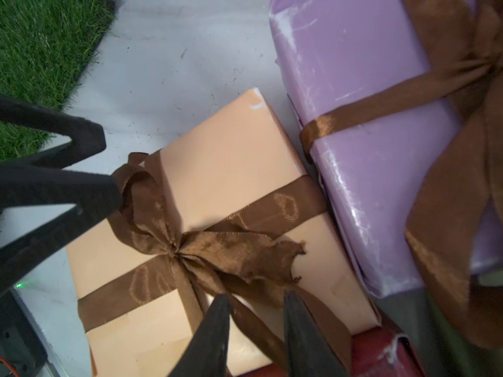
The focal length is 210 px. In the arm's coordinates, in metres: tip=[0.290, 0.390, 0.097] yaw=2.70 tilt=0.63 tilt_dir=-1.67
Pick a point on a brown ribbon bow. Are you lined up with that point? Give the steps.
Brown ribbon bow: at (183, 248)
Going straight down, the gripper lands at: (260, 296)
Offset right in the picture ≈ -0.043 m
Offset up in the picture ≈ 0.020 m
Picture right, in the arm's axes = (cos(yaw), sin(yaw)) = (cos(2.70), sin(2.70)) = (-0.904, 0.427)
Picture up, in the arm's axes = (-sin(yaw), cos(yaw)) = (-0.427, -0.904)
Move = offset right × picture right + offset up × picture up = -0.043 × (-0.904, 0.427) + 0.020 × (-0.427, -0.904) = (0.030, -0.036) m
Goal = tip + move = (0.290, 0.390) + (0.030, -0.036) = (0.320, 0.354) m
Distance to move = √(0.030² + (-0.036)²) = 0.047 m
Lined up (within 0.02 m)? 0.047 ≥ 0.02, so no
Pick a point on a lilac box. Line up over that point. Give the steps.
Lilac box: at (380, 131)
Going straight down, the gripper lands at: (260, 296)
Offset right in the picture ≈ 0.053 m
Offset up in the picture ≈ 0.069 m
Picture right, in the arm's axes = (cos(yaw), sin(yaw)) = (cos(2.70), sin(2.70)) = (-0.904, 0.427)
Picture up, in the arm's axes = (-sin(yaw), cos(yaw)) = (-0.427, -0.904)
Move = offset right × picture right + offset up × picture up = 0.053 × (-0.904, 0.427) + 0.069 × (-0.427, -0.904) = (-0.077, -0.040) m
Goal = tip + move = (0.290, 0.390) + (-0.077, -0.040) = (0.213, 0.350) m
Distance to move = √((-0.077)² + (-0.040)²) = 0.087 m
Already lined up (within 0.02 m)? 0.087 ≥ 0.02, so no
